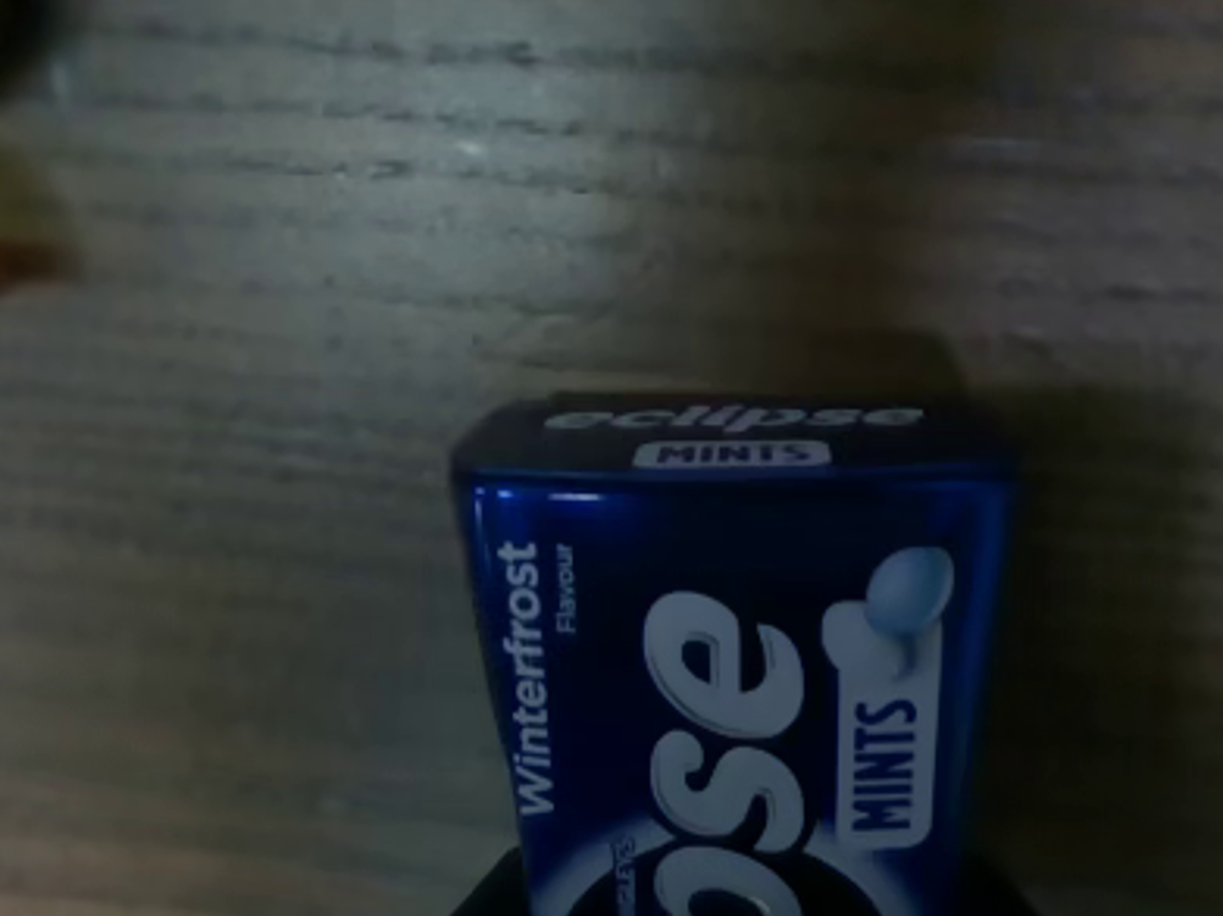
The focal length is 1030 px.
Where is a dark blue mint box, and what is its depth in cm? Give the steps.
Position in the image: (736, 720)
Edges: (508, 745), (974, 745)
Apparent size = 974 - 508 = 466 px
Actual size ≈ 3.3 cm
Depth = focal length * actual size / apparent size = 1030 * 3.3 / 466 = 7.3 cm
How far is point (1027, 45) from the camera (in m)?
0.079
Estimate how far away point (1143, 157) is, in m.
0.082
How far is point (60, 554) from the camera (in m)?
0.097
